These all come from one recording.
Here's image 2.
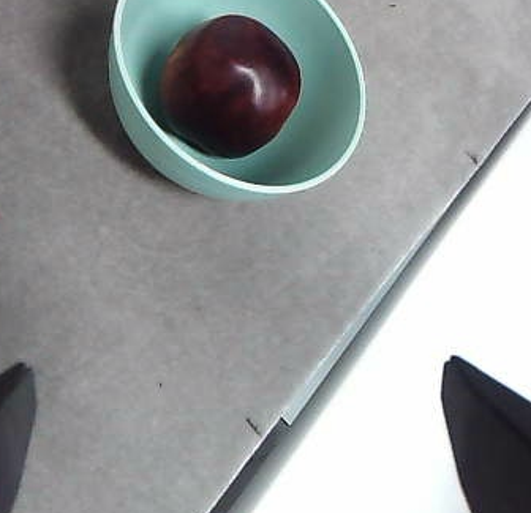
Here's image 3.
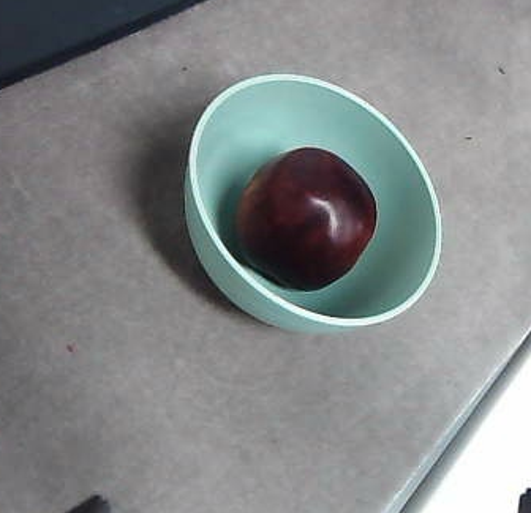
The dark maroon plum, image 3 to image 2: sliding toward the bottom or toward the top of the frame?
Toward the top
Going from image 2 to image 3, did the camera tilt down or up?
Up
